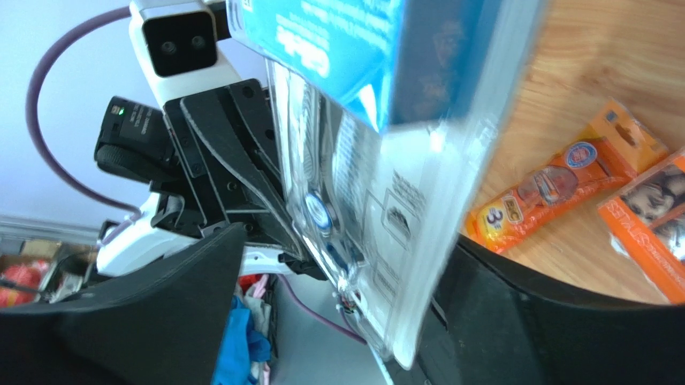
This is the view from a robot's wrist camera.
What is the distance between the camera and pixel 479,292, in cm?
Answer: 9.9 centimeters
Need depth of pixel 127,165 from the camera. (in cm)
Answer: 27.1 centimeters
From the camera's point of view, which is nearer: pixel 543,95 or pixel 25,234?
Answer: Pixel 543,95
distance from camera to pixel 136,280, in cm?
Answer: 8.7 centimeters
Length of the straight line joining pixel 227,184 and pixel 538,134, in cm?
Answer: 32.8 centimeters
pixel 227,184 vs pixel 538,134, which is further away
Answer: Pixel 538,134
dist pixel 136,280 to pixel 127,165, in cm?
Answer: 22.2 centimeters
